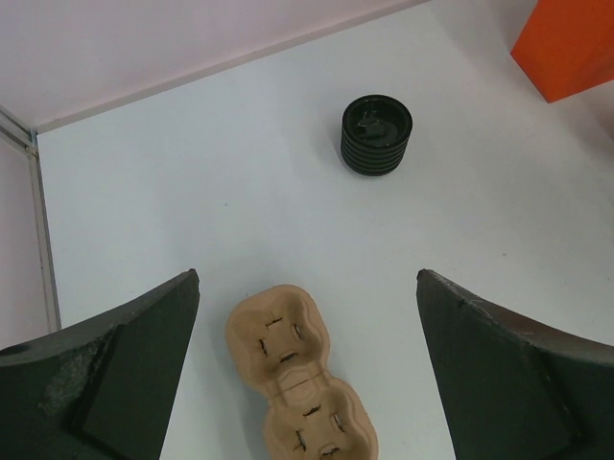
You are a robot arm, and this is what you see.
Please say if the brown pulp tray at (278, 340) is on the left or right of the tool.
left
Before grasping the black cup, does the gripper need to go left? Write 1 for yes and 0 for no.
0
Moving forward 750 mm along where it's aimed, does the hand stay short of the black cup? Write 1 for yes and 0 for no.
0
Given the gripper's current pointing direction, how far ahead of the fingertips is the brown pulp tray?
About 103 mm along the axis.
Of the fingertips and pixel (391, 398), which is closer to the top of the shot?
The fingertips are nearer the top of the shot than pixel (391, 398).
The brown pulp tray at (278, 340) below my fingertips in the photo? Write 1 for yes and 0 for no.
1.
